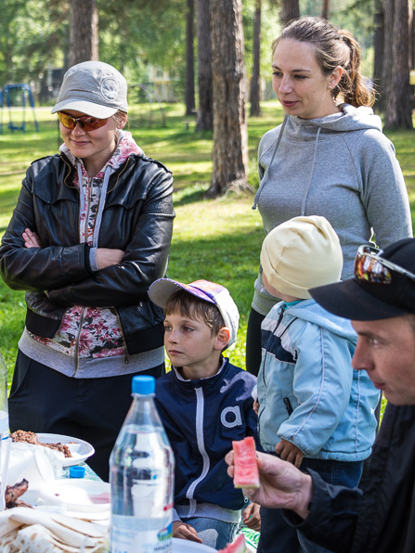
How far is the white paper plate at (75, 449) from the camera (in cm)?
300.4
